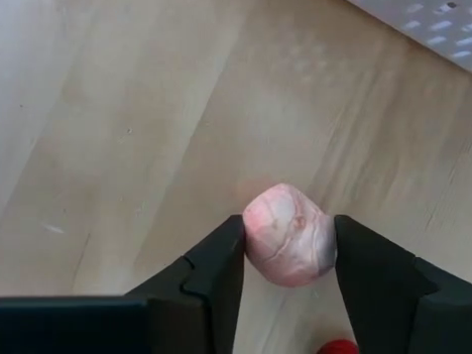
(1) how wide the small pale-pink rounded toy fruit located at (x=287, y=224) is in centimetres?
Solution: 3.1 cm.
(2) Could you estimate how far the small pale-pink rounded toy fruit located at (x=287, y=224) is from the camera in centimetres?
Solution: 9.6 cm.
